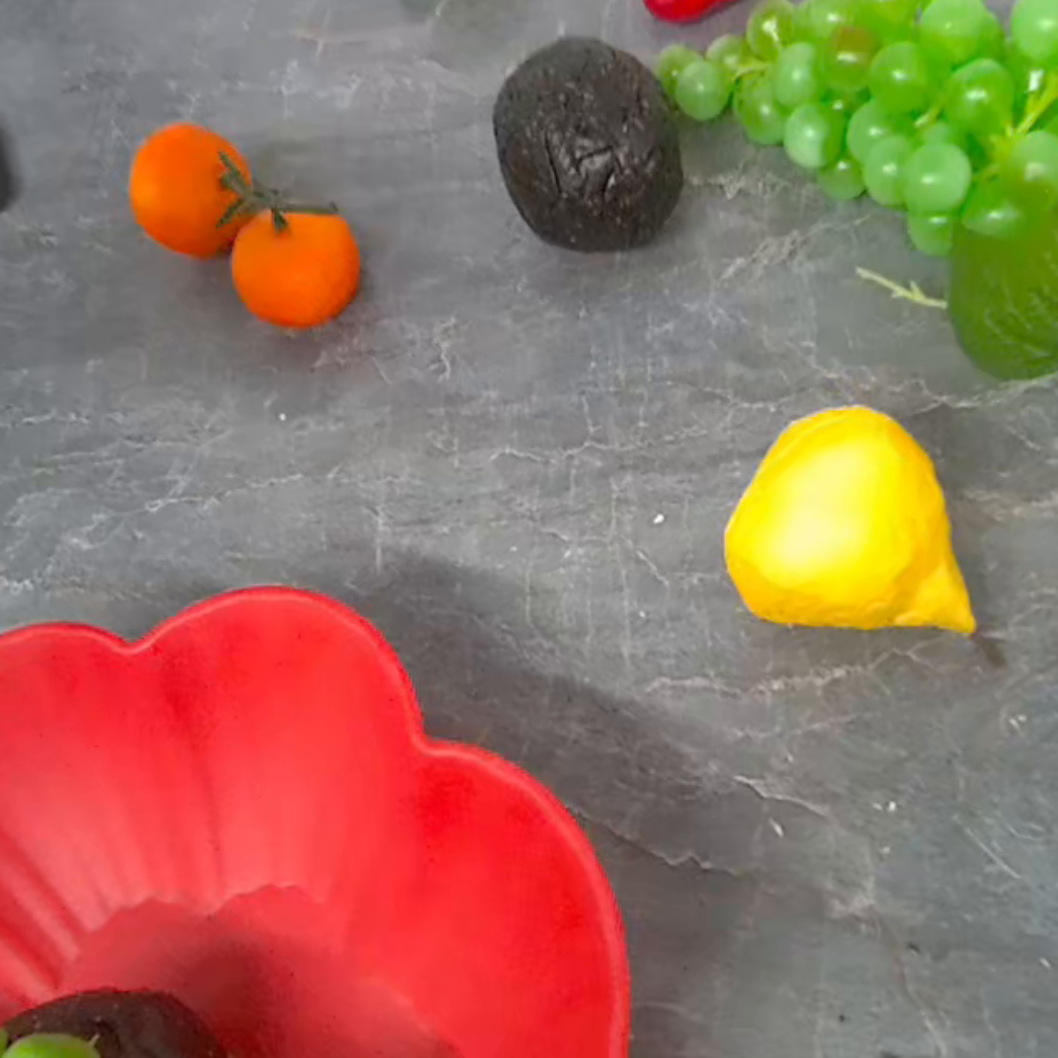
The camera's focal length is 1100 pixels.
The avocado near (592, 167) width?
5.5 centimetres
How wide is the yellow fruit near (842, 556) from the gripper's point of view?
5.0 centimetres
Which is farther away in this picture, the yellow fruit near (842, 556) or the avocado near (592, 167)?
the avocado
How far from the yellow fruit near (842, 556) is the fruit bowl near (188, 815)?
18.5 centimetres
